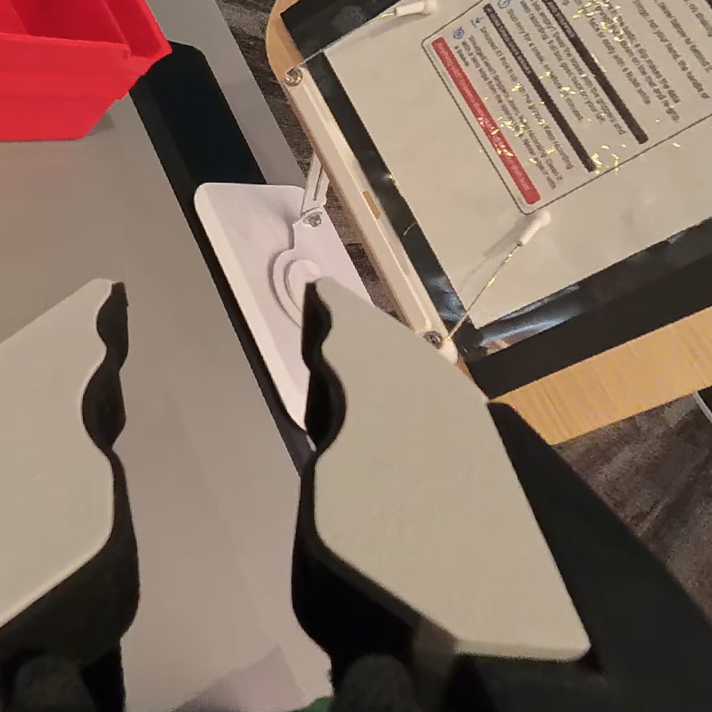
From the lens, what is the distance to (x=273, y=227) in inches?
21.79

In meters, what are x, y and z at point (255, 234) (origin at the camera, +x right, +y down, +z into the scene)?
(-0.089, -0.103, 0.531)

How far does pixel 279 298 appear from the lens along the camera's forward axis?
1.681 feet

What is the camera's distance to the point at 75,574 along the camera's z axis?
2.58 inches

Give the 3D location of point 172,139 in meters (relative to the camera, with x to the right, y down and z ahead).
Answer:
(-0.157, -0.183, 0.511)

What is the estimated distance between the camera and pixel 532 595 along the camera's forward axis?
0.074 m

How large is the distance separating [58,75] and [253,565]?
1.044ft

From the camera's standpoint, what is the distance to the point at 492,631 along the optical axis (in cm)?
7.0

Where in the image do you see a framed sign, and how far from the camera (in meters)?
(658, 20), 0.365 meters

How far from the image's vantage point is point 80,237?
398 millimetres

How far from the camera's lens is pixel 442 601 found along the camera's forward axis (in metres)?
0.071

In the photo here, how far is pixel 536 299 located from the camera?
15.07 inches
